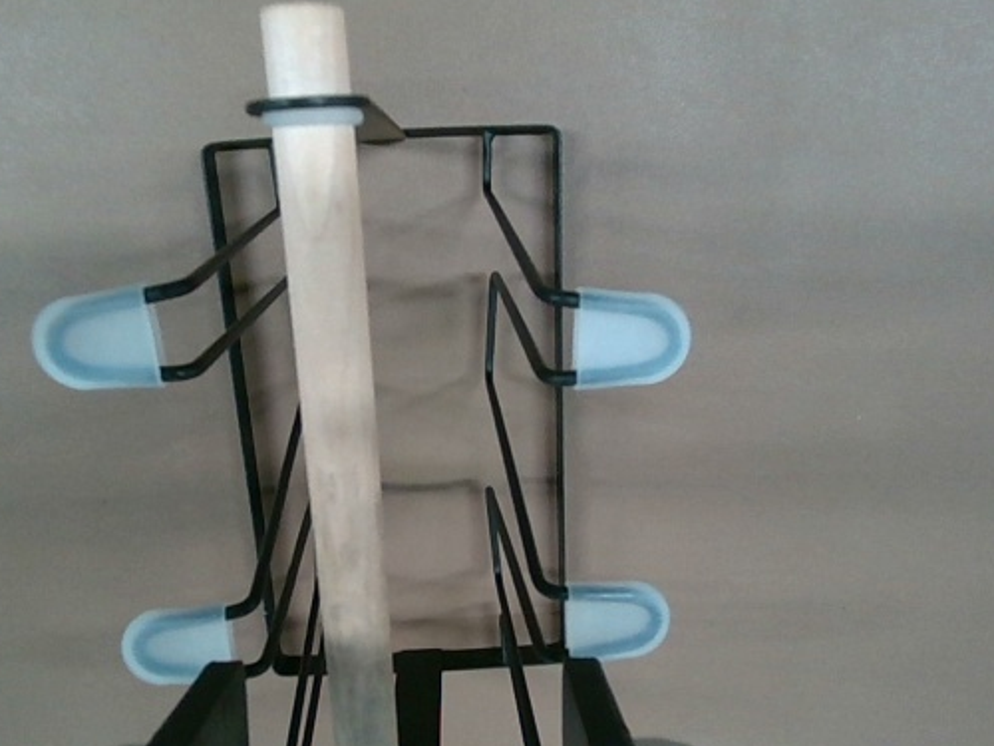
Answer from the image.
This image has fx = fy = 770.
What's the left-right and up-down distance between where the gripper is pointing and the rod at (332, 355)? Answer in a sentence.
That's 10 mm to the left and 73 mm up.
